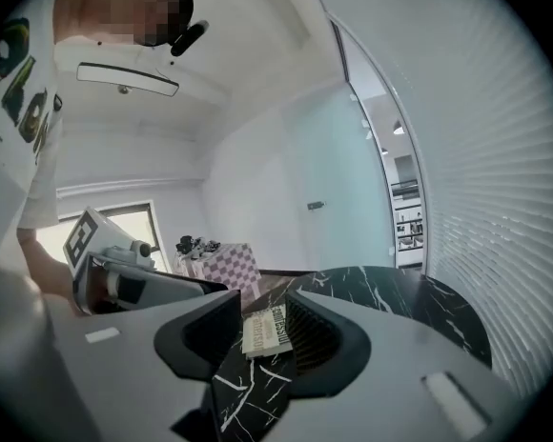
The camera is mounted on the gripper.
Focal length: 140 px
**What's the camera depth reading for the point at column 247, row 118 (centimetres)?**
189

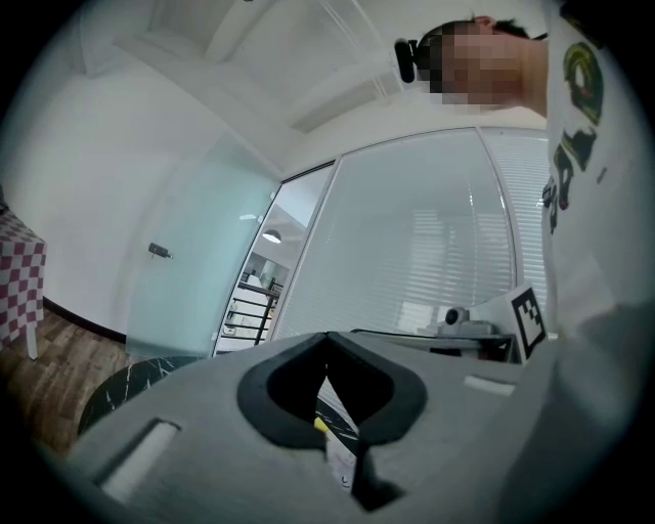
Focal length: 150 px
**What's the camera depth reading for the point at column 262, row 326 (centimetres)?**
204

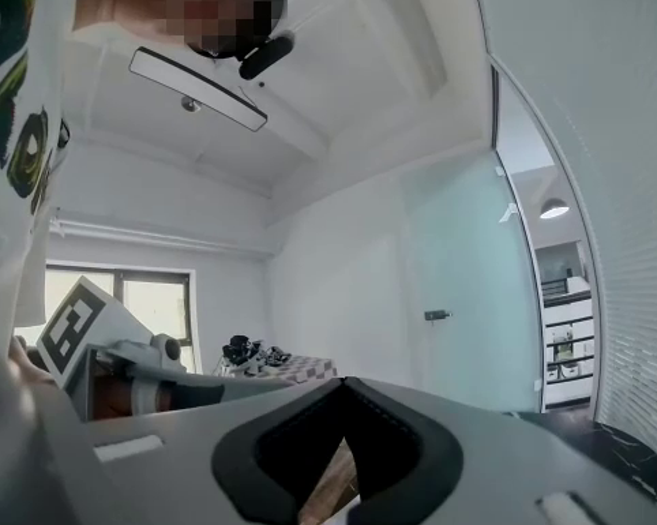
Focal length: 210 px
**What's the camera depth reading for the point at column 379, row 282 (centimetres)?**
191

